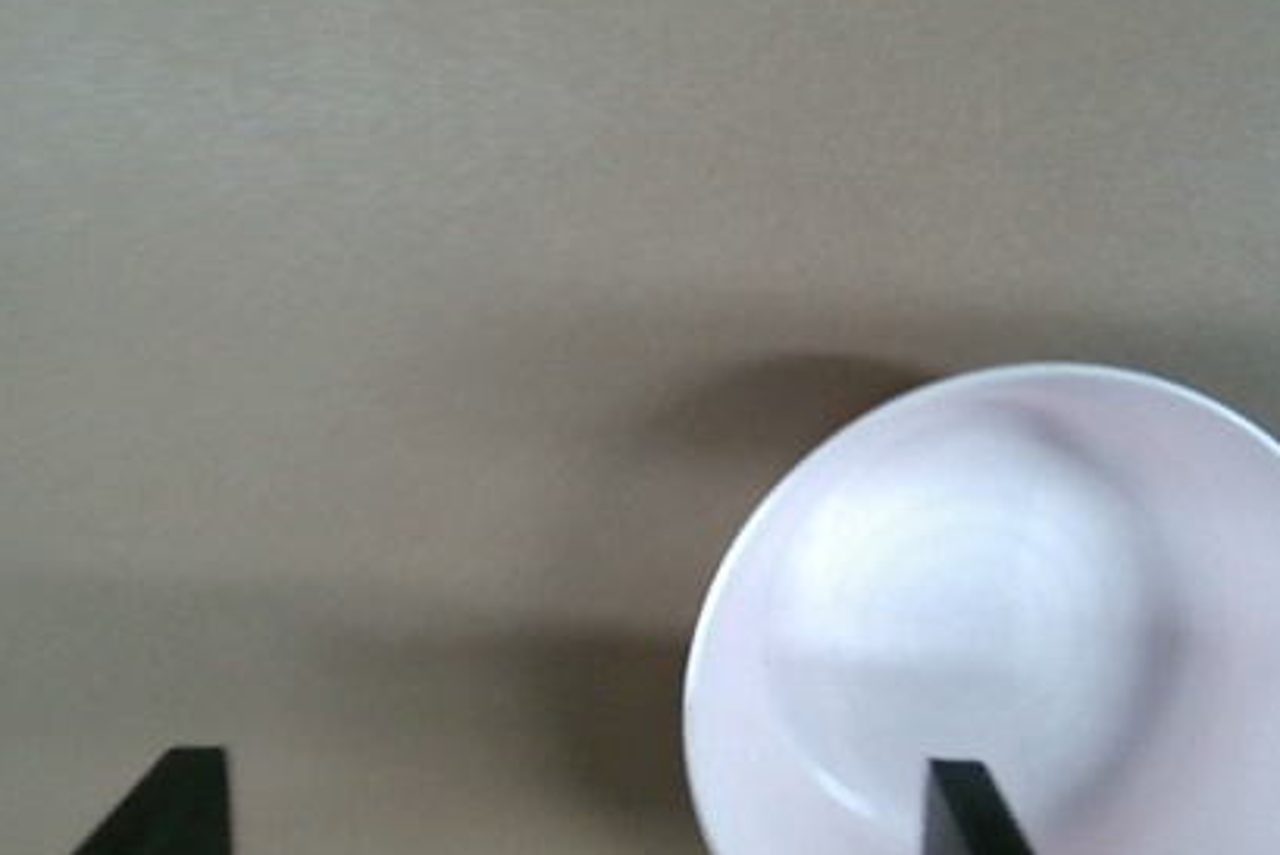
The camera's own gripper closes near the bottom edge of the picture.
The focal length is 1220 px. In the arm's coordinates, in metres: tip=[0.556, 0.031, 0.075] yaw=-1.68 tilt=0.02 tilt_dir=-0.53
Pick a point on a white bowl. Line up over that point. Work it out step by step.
White bowl: at (1065, 577)
Spot straight below the gripper: (601, 650)
Offset right in the image: about 0.093 m
Offset up in the image: about 0.014 m
Image right, in the arm's axes = (cos(yaw), sin(yaw)) = (cos(-1.68), sin(-1.68)) = (-0.109, -0.994)
Image up, in the arm's axes = (-sin(yaw), cos(yaw)) = (0.994, -0.109)
Move = offset right * image right + offset up * image up = 0.093 * (-0.109, -0.994) + 0.014 * (0.994, -0.109) = (0.004, -0.094) m
Goal = tip + move = (0.556, 0.031) + (0.004, -0.094) = (0.560, -0.063) m
Length of the move = sqrt(0.004^2 + (-0.094)^2) = 0.094 m
Already lined up (within 0.02 m)? 0.094 >= 0.02, so no
